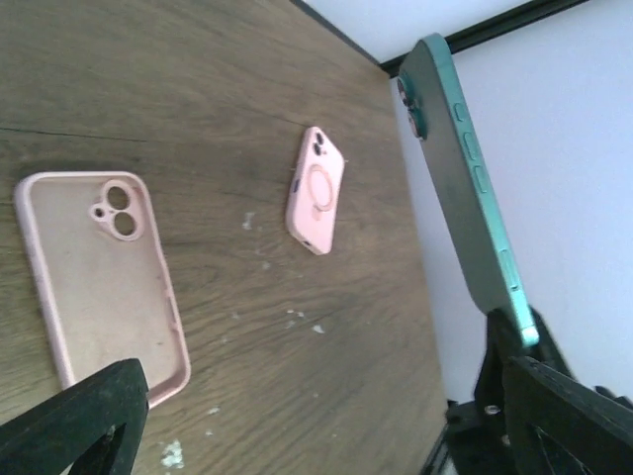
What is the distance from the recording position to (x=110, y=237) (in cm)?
24.8

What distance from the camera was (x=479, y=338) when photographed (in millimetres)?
791

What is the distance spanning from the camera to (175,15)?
32.9 centimetres

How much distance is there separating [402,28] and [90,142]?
62.9cm

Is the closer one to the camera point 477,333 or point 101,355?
point 101,355

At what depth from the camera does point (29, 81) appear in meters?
0.225

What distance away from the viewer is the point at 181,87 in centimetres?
32.3

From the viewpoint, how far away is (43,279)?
8.31 inches

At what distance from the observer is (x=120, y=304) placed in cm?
24.6

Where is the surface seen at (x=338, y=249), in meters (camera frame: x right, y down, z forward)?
(0.024, 0.012, 0.503)

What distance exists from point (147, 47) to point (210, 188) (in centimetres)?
11.8

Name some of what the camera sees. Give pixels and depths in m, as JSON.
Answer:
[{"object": "cased phone", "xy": [316, 188], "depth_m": 0.458}, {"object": "held phone", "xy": [465, 188], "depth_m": 0.169}, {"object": "case", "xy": [99, 277], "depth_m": 0.238}]

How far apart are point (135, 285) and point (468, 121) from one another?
0.223m

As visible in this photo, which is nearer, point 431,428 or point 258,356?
point 258,356

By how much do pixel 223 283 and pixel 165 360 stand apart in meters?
0.080

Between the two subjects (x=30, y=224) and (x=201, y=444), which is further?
(x=201, y=444)

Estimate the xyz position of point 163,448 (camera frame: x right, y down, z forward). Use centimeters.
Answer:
(-10.6, 14.0, 25.9)

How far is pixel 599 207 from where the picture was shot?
0.674m
